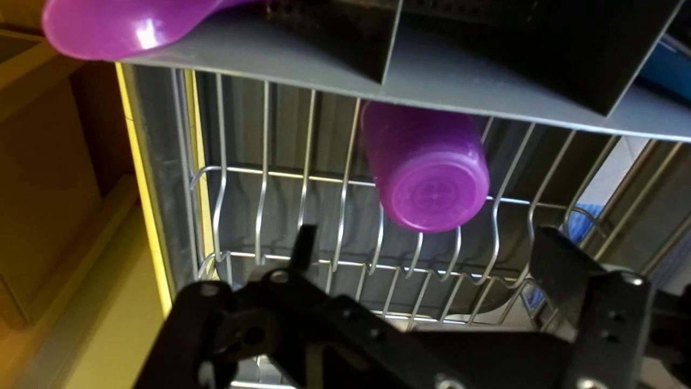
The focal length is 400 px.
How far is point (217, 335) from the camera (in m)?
0.094
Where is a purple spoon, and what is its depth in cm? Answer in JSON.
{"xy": [109, 30], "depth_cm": 13.0}
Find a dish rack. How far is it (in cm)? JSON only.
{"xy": [255, 162], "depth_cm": 29.8}
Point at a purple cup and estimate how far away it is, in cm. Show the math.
Position in the image: (421, 142)
Endpoints: (372, 174), (482, 149)
Size in pixels = √((482 - 372)² + (174 - 149)²) = 113 px
Real size ≈ 5.8 cm
Depth = focal length · real size / size in pixels = 400 · 5.8 / 113 = 20.5 cm
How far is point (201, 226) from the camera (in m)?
0.308
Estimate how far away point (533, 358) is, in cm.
8.7
